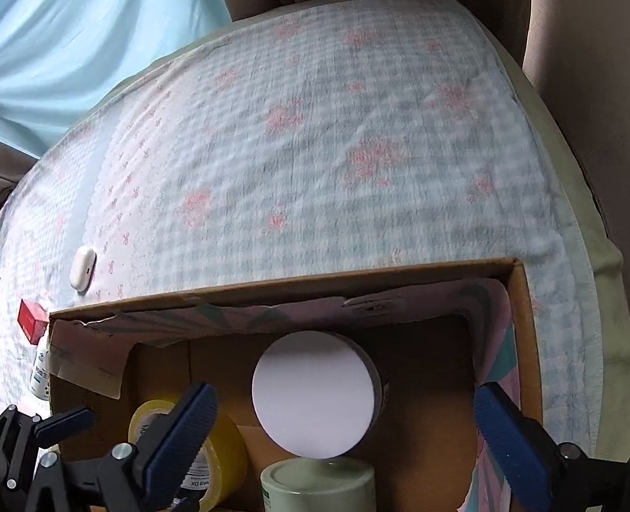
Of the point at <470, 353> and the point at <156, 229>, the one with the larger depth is the point at <156, 229>.
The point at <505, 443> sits 6.8 cm from the camera.
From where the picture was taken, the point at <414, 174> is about 22.7 cm away.
